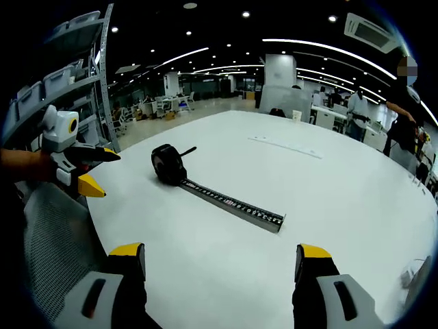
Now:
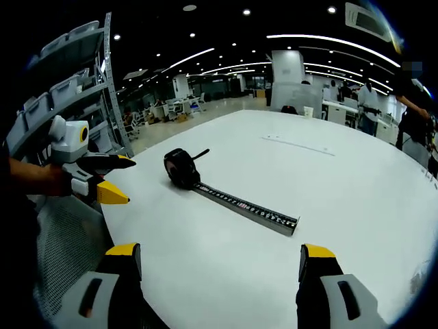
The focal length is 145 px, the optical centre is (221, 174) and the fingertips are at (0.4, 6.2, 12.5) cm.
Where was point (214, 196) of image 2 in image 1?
[200, 192]
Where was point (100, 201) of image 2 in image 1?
[81, 192]
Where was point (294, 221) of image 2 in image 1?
[280, 218]
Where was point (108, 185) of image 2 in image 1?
[89, 178]
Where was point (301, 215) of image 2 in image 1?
[287, 213]
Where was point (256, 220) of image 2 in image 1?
[243, 217]
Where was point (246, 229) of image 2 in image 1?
[232, 226]
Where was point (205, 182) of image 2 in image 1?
[192, 179]
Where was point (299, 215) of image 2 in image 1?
[285, 213]
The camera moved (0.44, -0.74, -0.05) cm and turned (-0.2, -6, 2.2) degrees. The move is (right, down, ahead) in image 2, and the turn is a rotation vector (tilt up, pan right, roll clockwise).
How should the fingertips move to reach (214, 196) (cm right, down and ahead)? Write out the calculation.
Match in image 1: (200, 192)
Lens distortion: small
Corrected for the turn = (200, 192) rotated by (0.2, 6, -2.2) degrees = (216, 192)
Shift in y = 192 - 196 = -4 px, too small to triangulate
Depth by eye: about 28.6 cm
Right of the camera = (x - centre x) * depth / focal length = (214 - 221) * 28.6 / 145 = -1.4 cm
Down from the camera = (y - centre y) * depth / focal length = (196 - 174) * 28.6 / 145 = 4.3 cm
From the fingertips = (right, down, depth) - fingertips = (-1.4, 4.3, 28.6) - (0.4, 6.2, 12.5) = (-1.8, -1.9, 16.1) cm
Is that point where the fingertips would close? no
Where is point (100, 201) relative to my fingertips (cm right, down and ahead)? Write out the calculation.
Match in image 1: (81, 192)
Lens distortion: too large to triangulate
Depth by eye: about 13.2 cm
Right of the camera: about -15.1 cm
Down from the camera: about 3.3 cm
From the fingertips = (right, down, depth) - fingertips = (-15.1, 3.3, 13.2) - (0.4, 6.2, 12.5) = (-15.5, -2.9, 0.7) cm
Is that point where the fingertips would close? no
